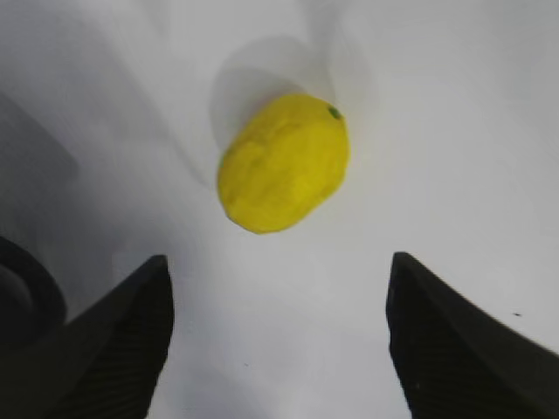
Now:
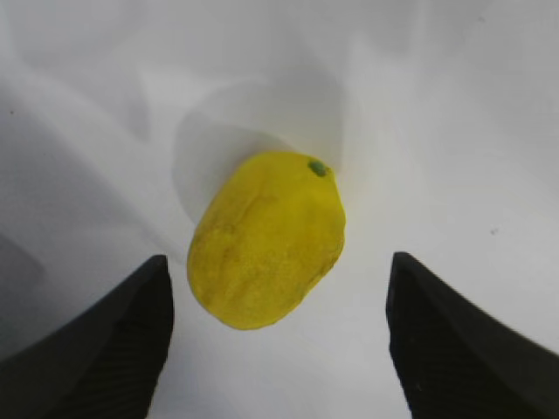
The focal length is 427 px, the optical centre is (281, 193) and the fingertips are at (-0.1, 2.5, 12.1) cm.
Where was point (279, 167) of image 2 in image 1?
[305, 104]
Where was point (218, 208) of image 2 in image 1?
[252, 127]
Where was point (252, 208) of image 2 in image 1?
[281, 130]
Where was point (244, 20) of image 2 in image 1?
out of view
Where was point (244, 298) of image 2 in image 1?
[264, 202]
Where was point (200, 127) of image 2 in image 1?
[238, 68]
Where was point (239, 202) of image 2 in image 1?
[270, 125]
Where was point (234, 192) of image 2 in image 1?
[266, 118]
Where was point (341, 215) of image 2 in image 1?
[347, 150]
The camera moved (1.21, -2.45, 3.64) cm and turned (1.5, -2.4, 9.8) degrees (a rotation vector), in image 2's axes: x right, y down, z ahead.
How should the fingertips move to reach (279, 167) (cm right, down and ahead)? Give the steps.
In image 1: (305, 104)
Lens distortion: small
With the camera's turn undone = (305, 104) rotated by (-1.5, 2.4, -9.8) degrees = (308, 111)
Shift in y = 111 - 167 = -56 px
Pixels from centre = 111 - 193 = -82 px
Depth = (focal length * move down - pixels from centre * move ahead) / shift = (427 * (-2.45) - (-82) * 3.64) / (-56) = (-1046.15 - (-298.48)) / (-56) = -747.67 / (-56) = 13.4 cm
Right of the camera = (x - centre x) * depth / focal length = (279 - 281) * 13.4 / 427 = -0.1 cm
Down from the camera = (y - centre y) * depth / focal length = (167 - 193) * 13.4 / 427 = -0.8 cm
Offset = (right, down, depth) - fingertips = (-0.1, -0.8, 13.4) - (-0.1, 2.5, 12.1) = (0.0, -3.3, 1.3) cm
Would closing now pinch that exact spot? no
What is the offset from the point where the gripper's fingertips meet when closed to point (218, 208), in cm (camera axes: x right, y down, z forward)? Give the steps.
In image 1: (252, 127)
Lens distortion: small
With the camera's turn undone = (252, 127) rotated by (-1.5, 2.4, -9.8) degrees = (260, 143)
Shift in y = 143 - 208 = -65 px
Pixels from centre = 143 - 193 = -50 px
Depth = (focal length * move down - pixels from centre * move ahead) / shift = (427 * (-2.45) - (-50) * 3.64) / (-65) = (-1046.15 - (-182)) / (-65) = -864.15 / (-65) = 13.3 cm
Right of the camera = (x - centre x) * depth / focal length = (218 - 281) * 13.3 / 427 = -2.0 cm
Down from the camera = (y - centre y) * depth / focal length = (208 - 193) * 13.3 / 427 = 0.5 cm
Offset = (right, down, depth) - fingertips = (-2.0, 0.5, 13.3) - (-0.1, 2.5, 12.1) = (-1.9, -2.0, 1.2) cm
Would closing now pinch that exact spot? no
